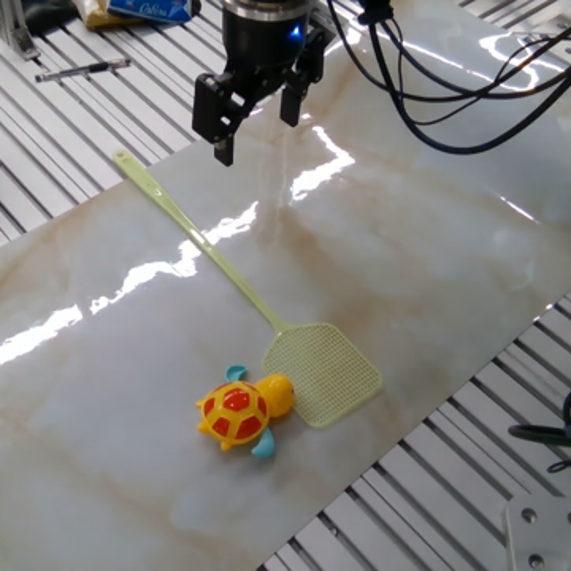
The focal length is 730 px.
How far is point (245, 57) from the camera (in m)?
0.632
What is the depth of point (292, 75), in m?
0.689
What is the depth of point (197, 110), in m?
0.665
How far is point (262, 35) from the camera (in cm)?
61.1
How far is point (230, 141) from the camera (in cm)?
69.9
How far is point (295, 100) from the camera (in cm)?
73.5
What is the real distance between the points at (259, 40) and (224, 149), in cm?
12.2
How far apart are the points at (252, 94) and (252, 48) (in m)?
0.052
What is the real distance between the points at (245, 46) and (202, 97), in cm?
6.0
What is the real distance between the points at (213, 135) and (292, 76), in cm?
9.7
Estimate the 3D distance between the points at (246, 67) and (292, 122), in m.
0.124
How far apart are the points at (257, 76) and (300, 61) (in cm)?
8.7
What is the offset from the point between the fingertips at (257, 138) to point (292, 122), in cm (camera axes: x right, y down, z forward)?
3.6, -1.9, 1.2
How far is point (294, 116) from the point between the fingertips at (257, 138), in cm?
4.4
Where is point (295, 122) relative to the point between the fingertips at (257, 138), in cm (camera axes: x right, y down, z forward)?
3.9, -1.8, 1.0
